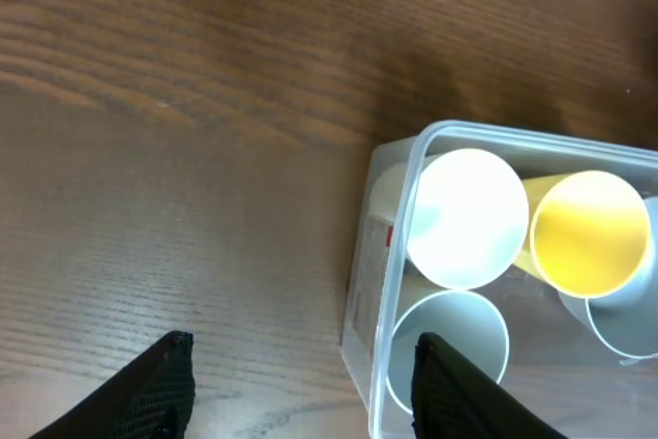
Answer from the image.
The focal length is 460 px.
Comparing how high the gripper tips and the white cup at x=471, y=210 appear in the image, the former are lower.
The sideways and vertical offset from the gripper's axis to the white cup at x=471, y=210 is 0.10m right and 0.05m down.
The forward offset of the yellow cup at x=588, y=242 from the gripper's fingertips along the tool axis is 0.18m.
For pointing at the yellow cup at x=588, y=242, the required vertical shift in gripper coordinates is down.
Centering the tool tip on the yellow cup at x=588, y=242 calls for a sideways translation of 0.19m right.
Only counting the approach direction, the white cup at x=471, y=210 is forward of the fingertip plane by 0.16m.
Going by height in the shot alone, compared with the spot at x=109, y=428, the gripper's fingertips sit higher.
